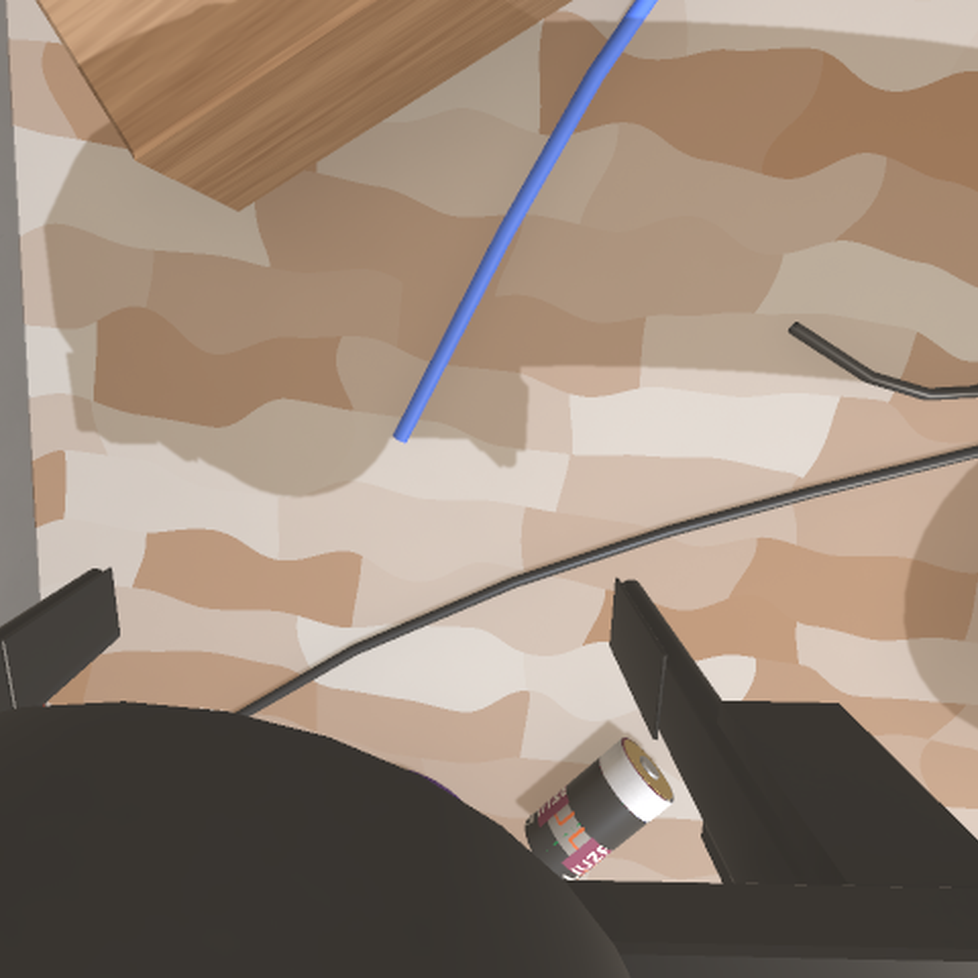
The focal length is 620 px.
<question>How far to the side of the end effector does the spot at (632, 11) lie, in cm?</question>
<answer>For the spot at (632, 11): 6.5 cm to the right.</answer>
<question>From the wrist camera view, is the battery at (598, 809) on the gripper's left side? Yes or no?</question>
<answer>No.</answer>
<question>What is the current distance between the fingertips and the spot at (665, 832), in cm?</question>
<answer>About 19.5 cm straight-line.</answer>
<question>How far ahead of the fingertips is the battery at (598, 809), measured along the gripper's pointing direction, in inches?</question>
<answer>Looks like 2.7 in.</answer>
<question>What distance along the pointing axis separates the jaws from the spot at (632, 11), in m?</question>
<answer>0.084 m forward.</answer>
